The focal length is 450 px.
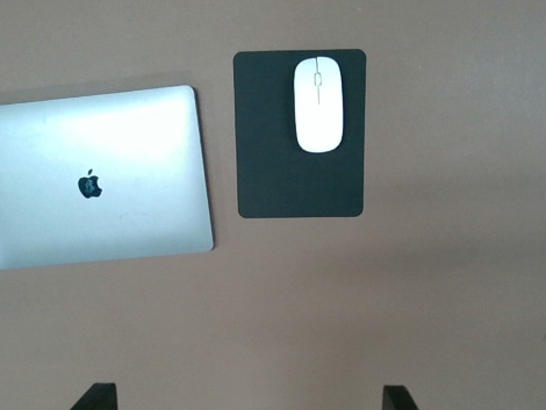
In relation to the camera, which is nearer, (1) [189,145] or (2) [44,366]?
(1) [189,145]

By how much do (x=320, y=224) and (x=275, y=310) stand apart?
0.135 metres

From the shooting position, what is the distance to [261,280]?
2.015 feet

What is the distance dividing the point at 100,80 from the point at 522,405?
73.8cm

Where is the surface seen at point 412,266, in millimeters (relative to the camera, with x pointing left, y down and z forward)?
(-190, 84, 606)

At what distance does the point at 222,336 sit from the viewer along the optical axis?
0.626 meters

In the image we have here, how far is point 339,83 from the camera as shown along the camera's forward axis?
558 mm

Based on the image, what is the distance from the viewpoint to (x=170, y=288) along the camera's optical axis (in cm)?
61.9

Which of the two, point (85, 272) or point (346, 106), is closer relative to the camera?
point (346, 106)

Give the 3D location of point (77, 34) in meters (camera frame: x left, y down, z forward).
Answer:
(0.244, -0.212, 0.578)

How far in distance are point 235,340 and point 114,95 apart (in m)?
0.364

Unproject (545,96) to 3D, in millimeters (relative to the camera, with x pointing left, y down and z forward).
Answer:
(-344, -136, 572)

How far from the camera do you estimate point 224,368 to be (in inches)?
24.91

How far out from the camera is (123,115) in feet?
1.913

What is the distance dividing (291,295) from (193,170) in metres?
0.214

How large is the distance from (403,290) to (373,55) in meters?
0.311

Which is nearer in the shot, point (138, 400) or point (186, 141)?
point (186, 141)

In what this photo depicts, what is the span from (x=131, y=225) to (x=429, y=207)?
1.299 feet

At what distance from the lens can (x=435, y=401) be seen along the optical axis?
631 millimetres

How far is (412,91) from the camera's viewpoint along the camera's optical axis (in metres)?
0.576

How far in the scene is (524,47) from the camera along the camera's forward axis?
1.854 ft
